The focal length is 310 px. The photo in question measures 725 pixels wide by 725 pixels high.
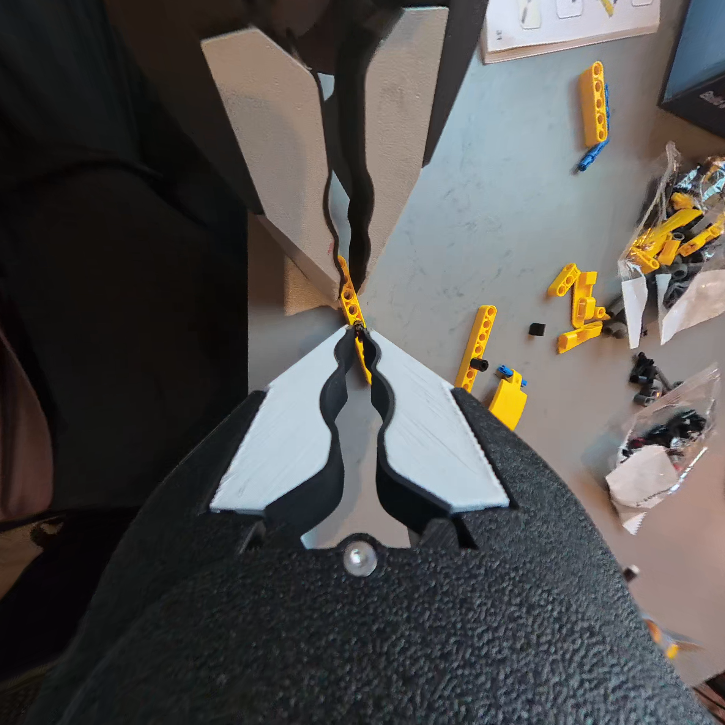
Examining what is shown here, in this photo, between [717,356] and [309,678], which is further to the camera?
[717,356]

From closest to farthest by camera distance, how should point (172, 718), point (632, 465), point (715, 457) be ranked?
1. point (172, 718)
2. point (632, 465)
3. point (715, 457)

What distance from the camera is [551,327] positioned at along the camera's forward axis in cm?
21.1

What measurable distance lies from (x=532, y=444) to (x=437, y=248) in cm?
16.3

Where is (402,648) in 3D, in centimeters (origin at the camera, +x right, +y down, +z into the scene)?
(0.5, 3.9, 4.2)

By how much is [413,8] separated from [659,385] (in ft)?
1.004

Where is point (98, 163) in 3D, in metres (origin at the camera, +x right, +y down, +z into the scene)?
(-0.164, -0.124, 0.191)

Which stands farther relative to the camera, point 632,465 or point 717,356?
point 717,356

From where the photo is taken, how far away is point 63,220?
183mm

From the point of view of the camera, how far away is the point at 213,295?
0.726 ft

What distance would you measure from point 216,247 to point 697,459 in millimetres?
476

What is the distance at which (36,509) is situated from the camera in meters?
0.214

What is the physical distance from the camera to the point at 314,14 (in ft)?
0.300

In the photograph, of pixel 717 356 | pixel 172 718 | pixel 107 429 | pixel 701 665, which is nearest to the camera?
pixel 172 718

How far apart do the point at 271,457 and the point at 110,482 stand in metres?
0.223

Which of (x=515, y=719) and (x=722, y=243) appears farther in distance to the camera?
(x=722, y=243)

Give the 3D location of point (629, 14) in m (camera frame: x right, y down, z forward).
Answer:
(0.154, -0.200, 0.176)

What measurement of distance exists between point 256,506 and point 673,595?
0.530 m

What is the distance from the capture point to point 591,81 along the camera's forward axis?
172 mm

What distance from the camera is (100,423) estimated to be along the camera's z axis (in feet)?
0.672

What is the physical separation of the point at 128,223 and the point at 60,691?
235 mm

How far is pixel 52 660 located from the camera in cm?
15.3

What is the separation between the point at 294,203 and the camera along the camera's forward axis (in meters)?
0.101
